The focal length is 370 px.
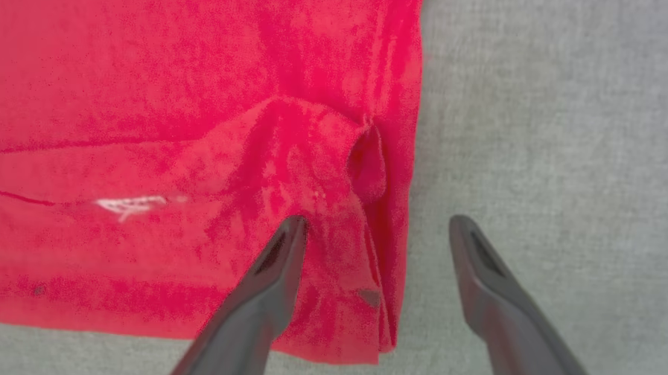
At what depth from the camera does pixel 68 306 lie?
13.1 cm

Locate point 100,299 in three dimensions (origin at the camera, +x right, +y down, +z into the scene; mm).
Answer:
(-79, 38, 130)

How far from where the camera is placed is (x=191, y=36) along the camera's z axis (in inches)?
4.65

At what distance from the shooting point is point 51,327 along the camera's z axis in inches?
5.15

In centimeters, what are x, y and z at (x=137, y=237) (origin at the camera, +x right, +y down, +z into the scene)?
(-6.3, 1.6, 12.4)

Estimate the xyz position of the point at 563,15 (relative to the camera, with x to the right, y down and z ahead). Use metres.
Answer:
(0.075, -0.057, 0.114)

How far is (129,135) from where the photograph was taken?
12.3cm

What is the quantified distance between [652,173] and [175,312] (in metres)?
0.173

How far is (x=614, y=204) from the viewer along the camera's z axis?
0.118 metres

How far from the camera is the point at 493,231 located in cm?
12.1

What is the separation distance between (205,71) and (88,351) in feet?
0.352

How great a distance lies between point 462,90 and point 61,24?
125 mm

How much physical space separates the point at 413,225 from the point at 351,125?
0.039 m

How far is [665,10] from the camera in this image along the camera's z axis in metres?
0.113

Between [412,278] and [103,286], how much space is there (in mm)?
105

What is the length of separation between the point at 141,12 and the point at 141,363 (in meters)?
0.117

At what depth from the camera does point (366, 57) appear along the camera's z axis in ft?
0.378

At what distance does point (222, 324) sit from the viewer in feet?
0.241
